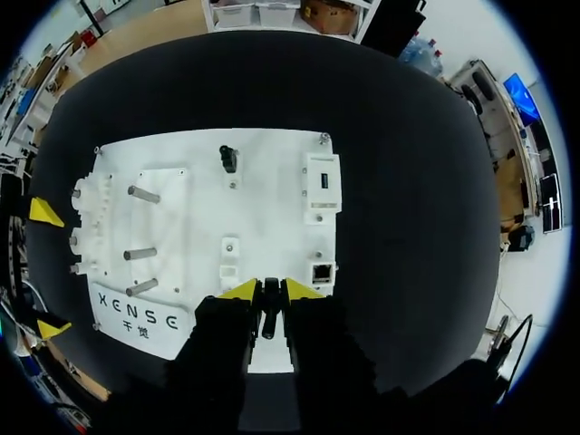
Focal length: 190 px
Between the spot at pixel (284, 363) and the spot at pixel (130, 112), the one more in the foreground is the spot at pixel (284, 363).
Taking depth into account, the spot at pixel (385, 123) and the spot at pixel (130, 112) are 13in apart.
The actual distance between the spot at pixel (207, 106) and the spot at pixel (280, 48) is close to 6in.
From where the picture was taken, the spot at pixel (372, 206) is about 7in away.
